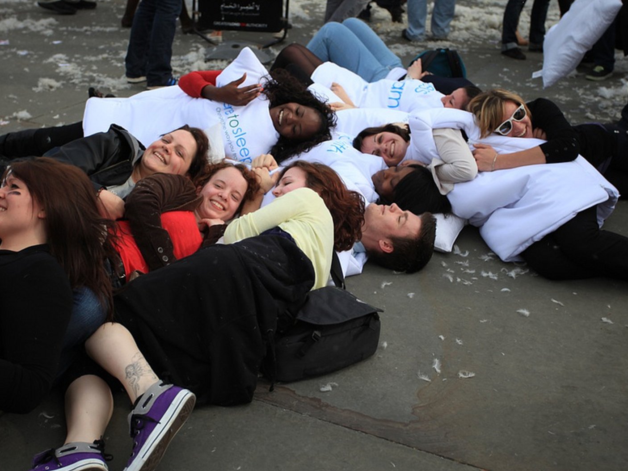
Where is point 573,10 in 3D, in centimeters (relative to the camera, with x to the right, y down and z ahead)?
(187, -162, 533)

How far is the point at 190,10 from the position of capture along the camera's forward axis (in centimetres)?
839

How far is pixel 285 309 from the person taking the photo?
2.43m

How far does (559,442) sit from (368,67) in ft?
11.2

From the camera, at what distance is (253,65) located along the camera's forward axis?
4.30 meters

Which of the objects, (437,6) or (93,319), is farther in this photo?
(437,6)

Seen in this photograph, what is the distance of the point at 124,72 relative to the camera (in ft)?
20.0

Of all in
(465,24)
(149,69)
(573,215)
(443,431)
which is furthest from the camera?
(465,24)

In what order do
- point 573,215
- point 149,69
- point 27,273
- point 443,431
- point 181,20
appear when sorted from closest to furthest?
point 27,273 → point 443,431 → point 573,215 → point 149,69 → point 181,20

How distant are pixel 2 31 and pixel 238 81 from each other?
4.21 m

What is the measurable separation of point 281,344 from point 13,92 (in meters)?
3.89

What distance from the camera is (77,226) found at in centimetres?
208

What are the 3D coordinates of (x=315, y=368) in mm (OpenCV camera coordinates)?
(4, 450, 2501)

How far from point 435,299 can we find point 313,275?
82 centimetres

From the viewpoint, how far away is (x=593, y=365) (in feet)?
8.91

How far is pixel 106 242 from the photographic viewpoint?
7.47 feet

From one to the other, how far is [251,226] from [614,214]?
2.31m

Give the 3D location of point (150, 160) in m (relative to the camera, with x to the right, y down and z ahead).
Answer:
(-0.72, -0.33, 3.21)

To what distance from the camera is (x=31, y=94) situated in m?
5.36

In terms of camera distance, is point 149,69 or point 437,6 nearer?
point 149,69

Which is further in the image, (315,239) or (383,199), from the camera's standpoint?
(383,199)

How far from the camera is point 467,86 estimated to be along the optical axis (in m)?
4.70

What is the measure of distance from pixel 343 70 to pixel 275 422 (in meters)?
3.00
